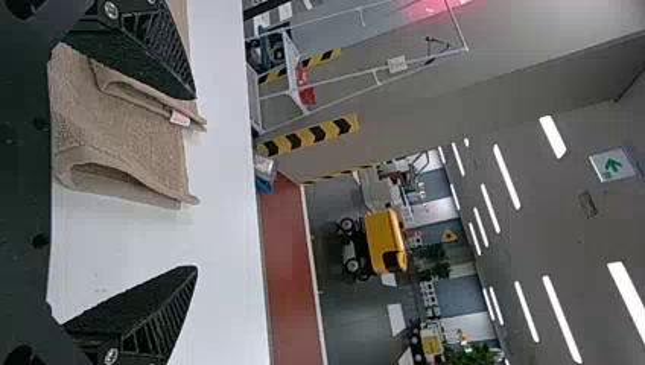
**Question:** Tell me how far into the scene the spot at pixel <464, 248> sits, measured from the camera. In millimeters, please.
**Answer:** 13227 millimeters

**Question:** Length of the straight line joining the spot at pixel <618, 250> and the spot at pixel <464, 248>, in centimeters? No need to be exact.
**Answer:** 1070 centimeters

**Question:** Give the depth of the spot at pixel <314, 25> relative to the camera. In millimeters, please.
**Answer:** 2698 millimeters

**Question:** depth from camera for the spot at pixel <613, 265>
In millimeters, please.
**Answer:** 3195 millimeters

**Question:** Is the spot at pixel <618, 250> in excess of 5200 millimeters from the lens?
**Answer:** No

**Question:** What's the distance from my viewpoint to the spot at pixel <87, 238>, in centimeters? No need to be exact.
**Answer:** 27 centimeters

